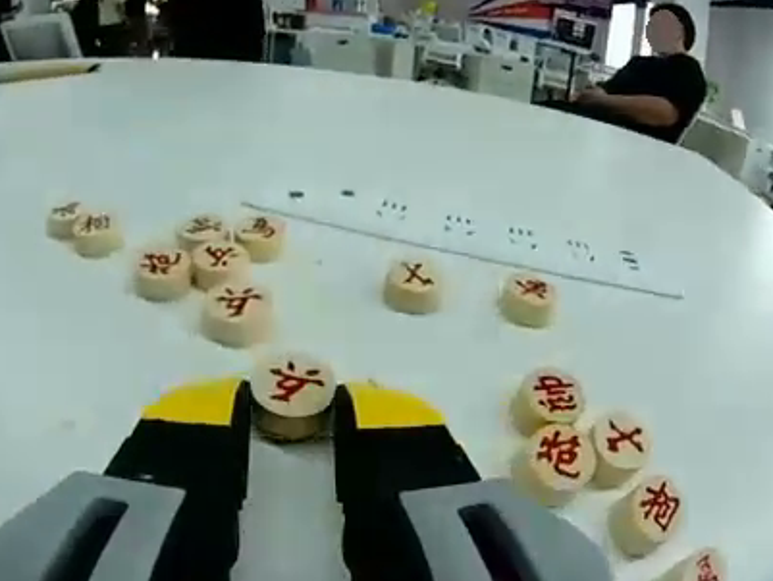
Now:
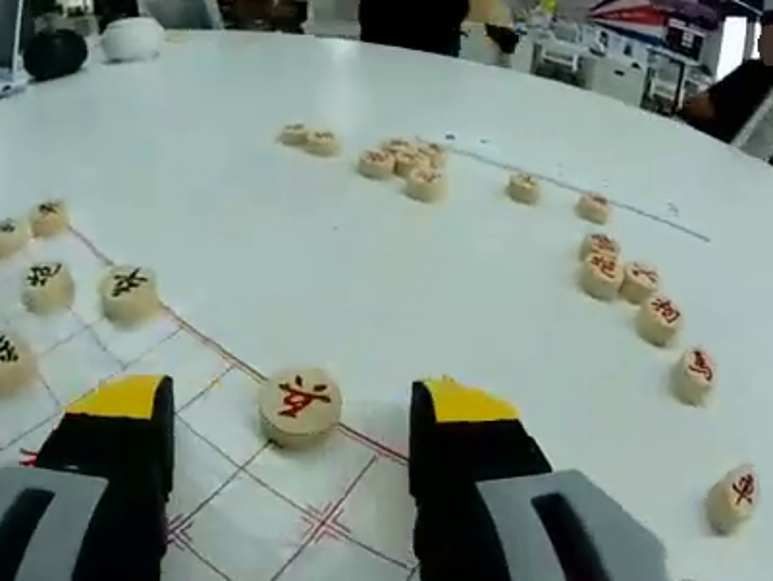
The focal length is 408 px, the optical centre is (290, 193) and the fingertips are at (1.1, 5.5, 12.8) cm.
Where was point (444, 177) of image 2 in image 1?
[279, 277]
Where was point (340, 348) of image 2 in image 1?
out of view
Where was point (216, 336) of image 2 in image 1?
out of view
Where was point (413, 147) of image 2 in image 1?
[228, 231]
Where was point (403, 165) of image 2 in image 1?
[203, 273]
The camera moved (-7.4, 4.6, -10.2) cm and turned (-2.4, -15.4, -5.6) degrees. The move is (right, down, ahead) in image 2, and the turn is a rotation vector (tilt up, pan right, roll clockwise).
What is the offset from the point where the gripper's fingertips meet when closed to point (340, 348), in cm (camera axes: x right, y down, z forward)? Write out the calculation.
In image 1: out of view, so can't triangulate
Depth by eye ~ 15.0 cm
Right of the camera ~ 2.0 cm
Down from the camera ~ 6.0 cm
Offset = (right, down, depth) - fingertips = (2.0, 6.0, 15.0) - (1.1, 5.5, 12.8) = (0.9, 0.5, 2.2) cm
Is that point where the fingertips would close? no
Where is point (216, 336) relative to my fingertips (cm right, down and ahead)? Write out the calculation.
In image 1: out of view, so can't triangulate
Depth by eye ~ 15.4 cm
Right of the camera ~ -2.9 cm
Down from the camera ~ 5.7 cm
Offset = (right, down, depth) - fingertips = (-2.9, 5.7, 15.4) - (1.1, 5.5, 12.8) = (-4.0, 0.2, 2.6) cm
Is that point where the fingertips would close? no
